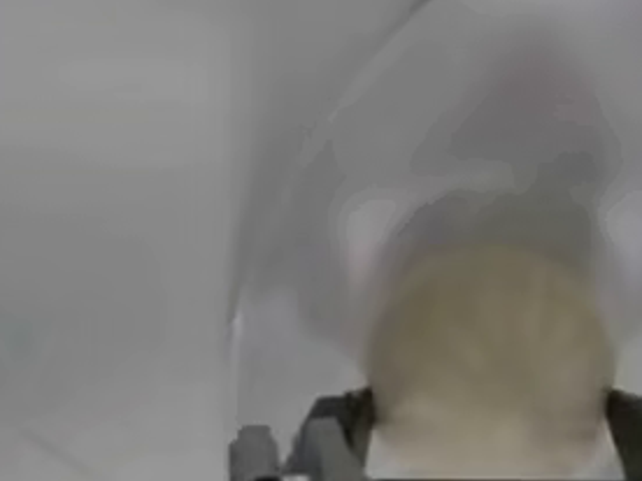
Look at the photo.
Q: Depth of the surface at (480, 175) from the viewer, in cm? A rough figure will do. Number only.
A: 24
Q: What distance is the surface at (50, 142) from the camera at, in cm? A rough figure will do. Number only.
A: 26
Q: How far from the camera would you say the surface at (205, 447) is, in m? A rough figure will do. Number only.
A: 0.27
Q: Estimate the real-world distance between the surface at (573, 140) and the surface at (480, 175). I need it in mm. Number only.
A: 32
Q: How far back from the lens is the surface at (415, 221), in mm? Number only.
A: 239
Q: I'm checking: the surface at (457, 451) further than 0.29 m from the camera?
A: no
